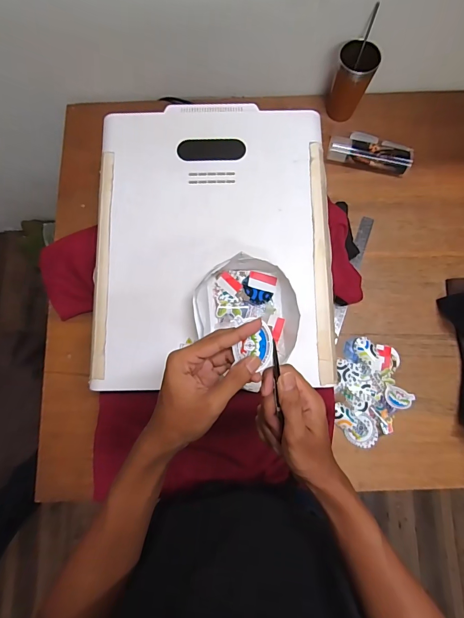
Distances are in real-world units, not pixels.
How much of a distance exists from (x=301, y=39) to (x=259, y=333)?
742mm

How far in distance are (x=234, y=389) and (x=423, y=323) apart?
57.6 centimetres

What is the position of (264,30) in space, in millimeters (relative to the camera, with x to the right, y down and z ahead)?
(72, -610, 764)

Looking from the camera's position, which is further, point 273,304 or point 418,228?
point 418,228

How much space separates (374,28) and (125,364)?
31.43 inches

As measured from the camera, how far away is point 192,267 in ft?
1.946

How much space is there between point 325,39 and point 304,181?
0.376 metres

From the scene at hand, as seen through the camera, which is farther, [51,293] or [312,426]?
[51,293]

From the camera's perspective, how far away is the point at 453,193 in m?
0.801

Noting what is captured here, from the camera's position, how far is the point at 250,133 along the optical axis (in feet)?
2.076

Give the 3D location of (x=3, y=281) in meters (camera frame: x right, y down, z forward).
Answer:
(-1.074, -0.131, 1.643)

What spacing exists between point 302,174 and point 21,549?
1704mm

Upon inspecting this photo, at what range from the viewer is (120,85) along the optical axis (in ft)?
2.733

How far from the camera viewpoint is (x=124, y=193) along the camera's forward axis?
2.016 ft

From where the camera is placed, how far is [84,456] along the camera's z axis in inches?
28.62

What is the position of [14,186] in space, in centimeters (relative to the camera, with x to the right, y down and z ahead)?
(-102.7, -57.8, 165.2)

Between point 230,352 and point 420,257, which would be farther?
point 420,257

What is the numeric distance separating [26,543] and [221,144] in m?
1.652

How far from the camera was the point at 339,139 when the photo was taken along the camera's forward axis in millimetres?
829

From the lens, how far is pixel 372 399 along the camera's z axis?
28.10 inches

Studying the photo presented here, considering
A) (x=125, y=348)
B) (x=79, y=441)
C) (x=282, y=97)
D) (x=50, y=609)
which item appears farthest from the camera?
(x=282, y=97)

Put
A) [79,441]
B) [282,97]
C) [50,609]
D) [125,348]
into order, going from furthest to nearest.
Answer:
[282,97]
[79,441]
[125,348]
[50,609]

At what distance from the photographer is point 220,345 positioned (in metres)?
0.349
